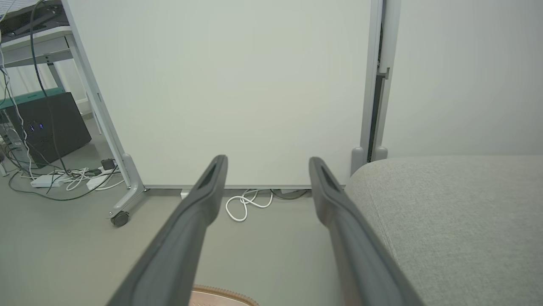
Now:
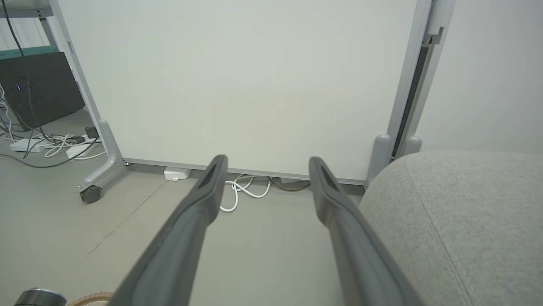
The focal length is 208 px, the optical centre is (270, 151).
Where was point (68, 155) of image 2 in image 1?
[89, 187]
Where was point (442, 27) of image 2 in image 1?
[388, 67]
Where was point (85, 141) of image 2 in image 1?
[102, 172]
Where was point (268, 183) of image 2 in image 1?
[270, 195]
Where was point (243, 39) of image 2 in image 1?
[243, 85]
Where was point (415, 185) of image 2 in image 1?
[366, 183]
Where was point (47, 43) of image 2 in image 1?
[55, 85]
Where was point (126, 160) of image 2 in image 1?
[146, 187]
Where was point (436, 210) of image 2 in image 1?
[374, 197]
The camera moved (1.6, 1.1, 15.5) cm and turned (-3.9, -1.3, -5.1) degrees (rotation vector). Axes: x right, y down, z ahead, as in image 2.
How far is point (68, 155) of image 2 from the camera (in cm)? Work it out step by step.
Match in image 1: (89, 187)
Lens distortion: too large to triangulate
Depth by eye ≈ 100.0 cm
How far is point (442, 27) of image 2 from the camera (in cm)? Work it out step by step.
Match in image 1: (388, 67)
Lens distortion: too large to triangulate
Depth by eye ≈ 42.9 cm
